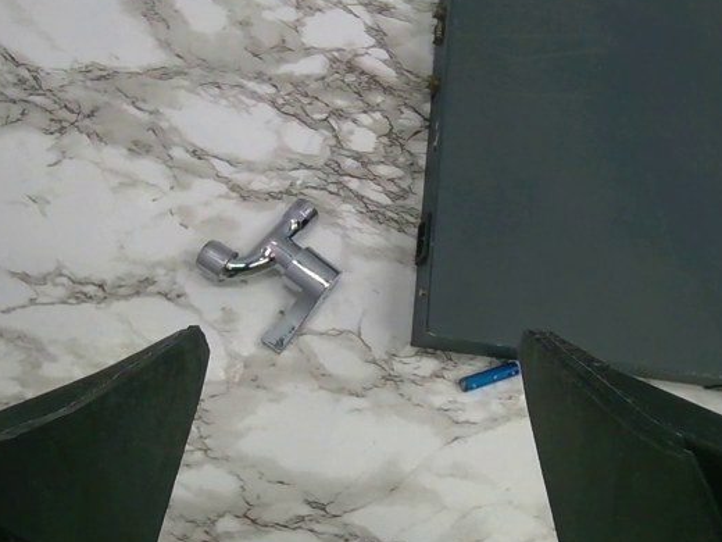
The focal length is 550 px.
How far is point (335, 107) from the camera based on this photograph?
0.417 m

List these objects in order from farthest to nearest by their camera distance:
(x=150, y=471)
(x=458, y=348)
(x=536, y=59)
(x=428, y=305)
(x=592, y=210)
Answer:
(x=536, y=59), (x=592, y=210), (x=458, y=348), (x=428, y=305), (x=150, y=471)

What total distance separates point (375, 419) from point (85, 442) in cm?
27.5

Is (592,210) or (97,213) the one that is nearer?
(97,213)

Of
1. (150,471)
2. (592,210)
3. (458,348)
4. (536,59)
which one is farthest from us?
(536,59)

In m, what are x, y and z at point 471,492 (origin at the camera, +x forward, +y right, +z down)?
(0.353, 0.073, 0.146)

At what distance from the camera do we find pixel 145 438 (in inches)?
4.60

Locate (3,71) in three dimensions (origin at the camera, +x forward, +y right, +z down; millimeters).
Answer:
(376, -240, -134)

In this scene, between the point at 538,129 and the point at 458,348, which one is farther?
the point at 538,129

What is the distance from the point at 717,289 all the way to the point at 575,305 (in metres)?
0.122

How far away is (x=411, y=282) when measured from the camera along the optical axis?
15.26 inches

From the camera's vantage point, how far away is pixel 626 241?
1.254 feet

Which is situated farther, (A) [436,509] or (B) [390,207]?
(B) [390,207]

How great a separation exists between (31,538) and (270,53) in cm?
39.7

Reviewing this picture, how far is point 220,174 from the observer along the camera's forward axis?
384mm

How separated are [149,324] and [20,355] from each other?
0.073 metres

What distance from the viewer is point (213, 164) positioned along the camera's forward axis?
0.385 m

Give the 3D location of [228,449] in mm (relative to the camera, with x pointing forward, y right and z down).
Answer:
(334, -81, 109)

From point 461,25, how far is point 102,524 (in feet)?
1.327

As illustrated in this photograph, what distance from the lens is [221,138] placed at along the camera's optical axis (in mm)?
392

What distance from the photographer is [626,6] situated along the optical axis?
452 millimetres

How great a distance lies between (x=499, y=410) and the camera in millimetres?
373

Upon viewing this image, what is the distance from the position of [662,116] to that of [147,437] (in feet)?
1.479
